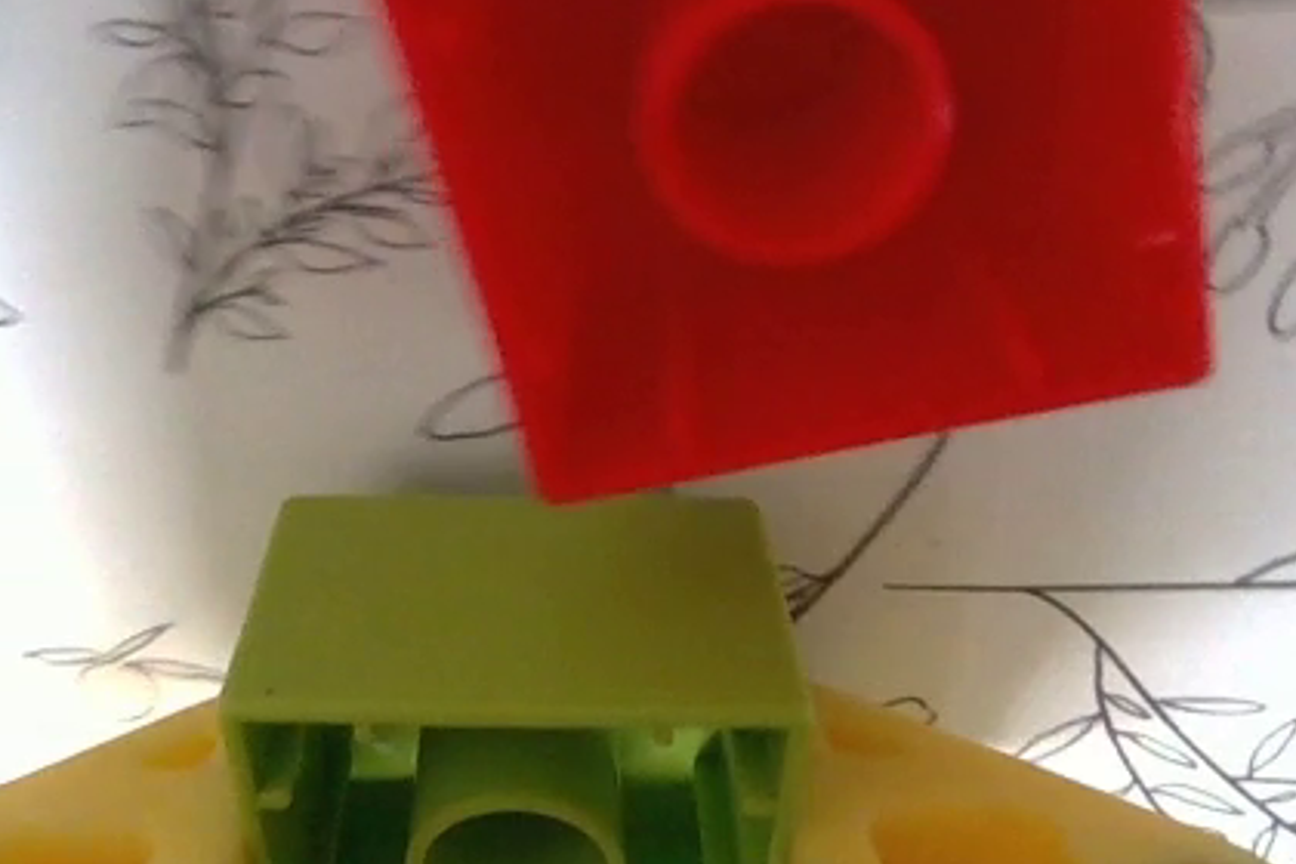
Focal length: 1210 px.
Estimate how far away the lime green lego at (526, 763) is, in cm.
7.2
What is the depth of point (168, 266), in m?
0.08
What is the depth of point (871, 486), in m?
0.08
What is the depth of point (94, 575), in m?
0.10
